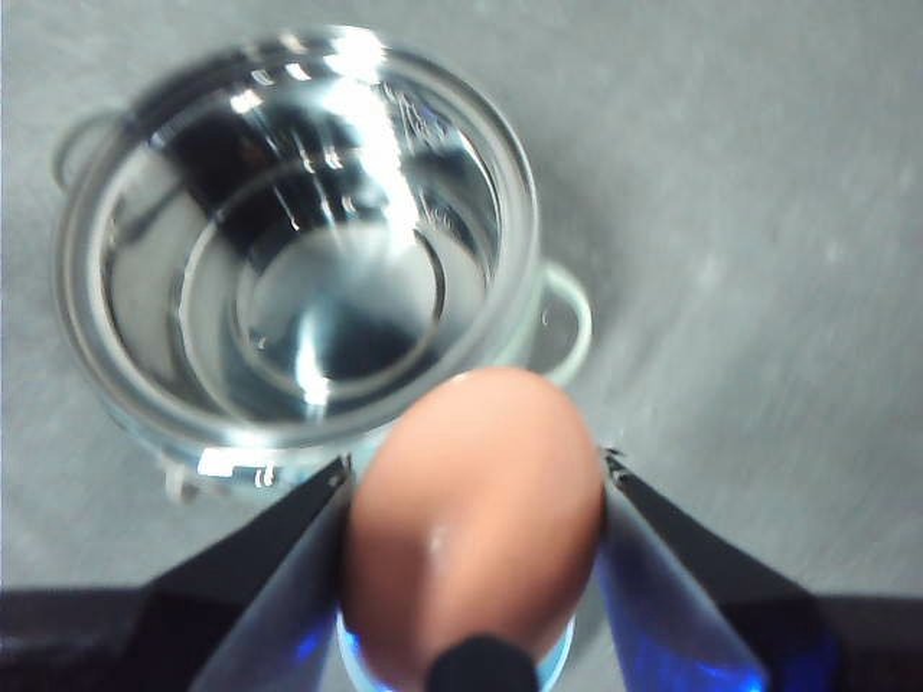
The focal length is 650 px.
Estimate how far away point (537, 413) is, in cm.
11.2
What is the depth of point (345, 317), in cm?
42.3
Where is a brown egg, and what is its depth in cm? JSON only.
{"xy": [476, 515], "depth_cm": 9.8}
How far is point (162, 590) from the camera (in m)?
0.08
